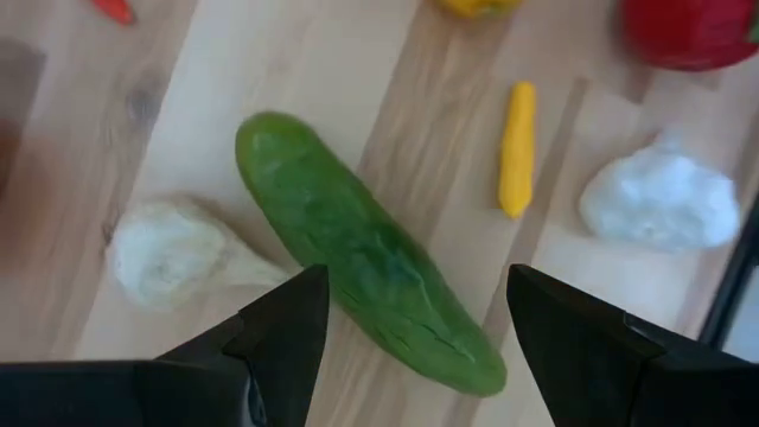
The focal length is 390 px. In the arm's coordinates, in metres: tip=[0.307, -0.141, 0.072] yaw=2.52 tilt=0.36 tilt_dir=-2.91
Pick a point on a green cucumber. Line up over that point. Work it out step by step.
Green cucumber: at (361, 256)
Spot straight below the gripper: (385, 259)
Error right in the picture ≈ -0.010 m
Error up in the picture ≈ 0.002 m
Picture right, in the arm's axes = (cos(yaw), sin(yaw)) = (cos(2.52), sin(2.52)) = (-0.813, 0.582)
Picture up, in the arm's axes = (-sin(yaw), cos(yaw)) = (-0.582, -0.813)
Move = error right × picture right + error up × picture up = -0.010 × (-0.813, 0.582) + 0.002 × (-0.582, -0.813) = (0.007, -0.007) m
Goal = tip + move = (0.307, -0.141) + (0.007, -0.007) = (0.314, -0.148) m
Distance to move = √(0.007² + (-0.007)²) = 0.010 m
Lined up to begin with (within 0.02 m)? 0.010 < 0.02, so yes
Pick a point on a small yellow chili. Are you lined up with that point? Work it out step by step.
Small yellow chili: at (515, 150)
Spot straight below the gripper: (385, 259)
Error right in the picture ≈ 0.070 m
Error up in the picture ≈ 0.045 m
Picture right, in the arm's axes = (cos(yaw), sin(yaw)) = (cos(2.52), sin(2.52)) = (-0.813, 0.582)
Picture up, in the arm's axes = (-sin(yaw), cos(yaw)) = (-0.582, -0.813)
Move = error right × picture right + error up × picture up = 0.070 × (-0.813, 0.582) + 0.045 × (-0.582, -0.813) = (-0.083, 0.004) m
Goal = tip + move = (0.307, -0.141) + (-0.083, 0.004) = (0.224, -0.137) m
Distance to move = √((-0.083)² + 0.004²) = 0.083 m
Lined up (within 0.02 m)? 0.083 ≥ 0.02, so no
